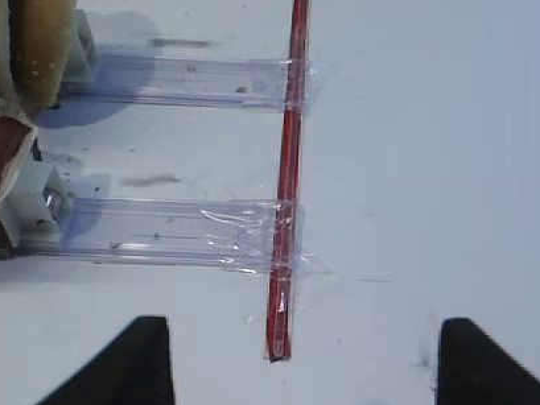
The red strip left of the gripper? (Y/N)
Y
Estimate how much forward motion is left before the fingertips come level with the red strip. Report lengths in millimetres. No need to be exact.
176 millimeters
